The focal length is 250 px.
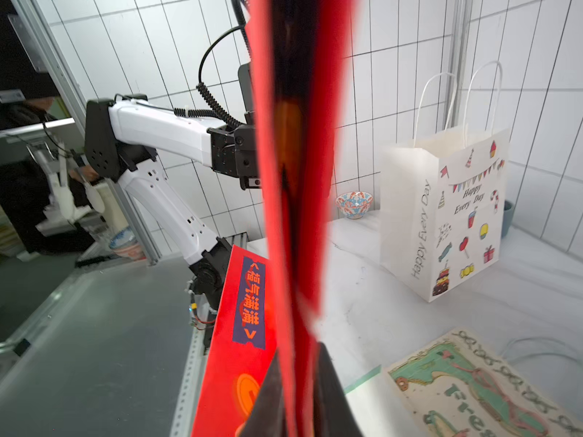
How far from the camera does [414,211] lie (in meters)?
0.444

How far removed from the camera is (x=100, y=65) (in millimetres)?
582

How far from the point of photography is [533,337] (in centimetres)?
37.5

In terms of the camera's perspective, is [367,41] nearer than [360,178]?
Yes

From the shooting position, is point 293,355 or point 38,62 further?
point 38,62

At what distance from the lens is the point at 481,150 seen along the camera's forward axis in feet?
1.284

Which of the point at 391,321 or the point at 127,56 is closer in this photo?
the point at 391,321

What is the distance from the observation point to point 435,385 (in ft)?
1.136

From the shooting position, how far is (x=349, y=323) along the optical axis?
46.6 centimetres

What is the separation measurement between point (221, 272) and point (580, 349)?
58.3cm

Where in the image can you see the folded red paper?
(300, 189)

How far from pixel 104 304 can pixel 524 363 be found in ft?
2.913

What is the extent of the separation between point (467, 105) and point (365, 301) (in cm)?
62.1

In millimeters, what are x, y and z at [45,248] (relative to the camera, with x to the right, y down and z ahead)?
(-1188, 136, 1219)

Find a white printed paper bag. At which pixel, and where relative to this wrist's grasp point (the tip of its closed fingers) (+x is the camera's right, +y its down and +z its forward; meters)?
(450,220), offset (0.275, -0.048, 0.323)

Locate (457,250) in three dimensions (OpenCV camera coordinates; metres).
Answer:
(0.316, 0.057, 0.456)

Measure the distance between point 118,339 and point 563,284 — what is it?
2.952ft

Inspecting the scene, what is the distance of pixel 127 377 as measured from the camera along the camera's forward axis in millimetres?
463

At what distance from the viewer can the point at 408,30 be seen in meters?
0.650

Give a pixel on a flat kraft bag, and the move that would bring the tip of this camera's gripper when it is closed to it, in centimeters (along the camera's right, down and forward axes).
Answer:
(481, 389), offset (26.0, 17.1, 23.5)
